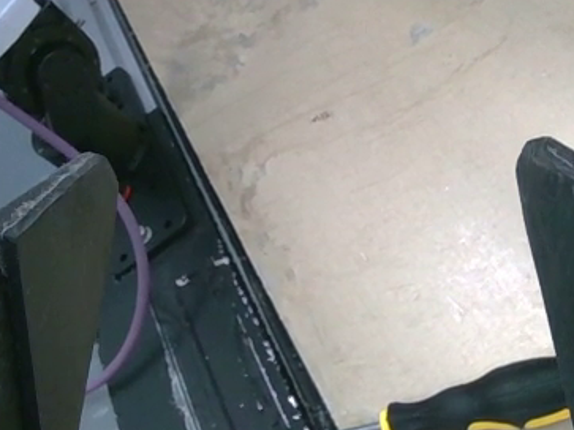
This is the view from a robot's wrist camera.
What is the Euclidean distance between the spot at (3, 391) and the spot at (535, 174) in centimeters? 10.1
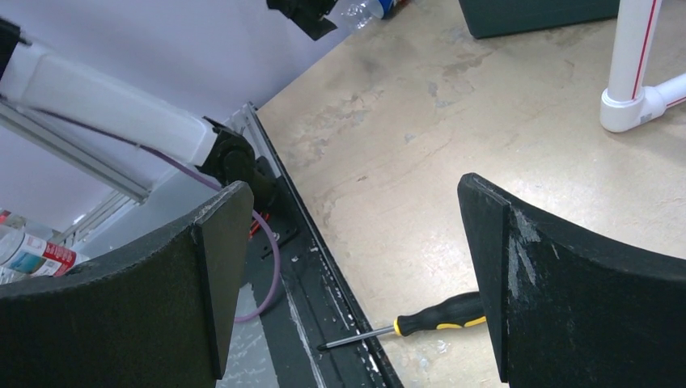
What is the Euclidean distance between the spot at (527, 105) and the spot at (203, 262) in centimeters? 46.4
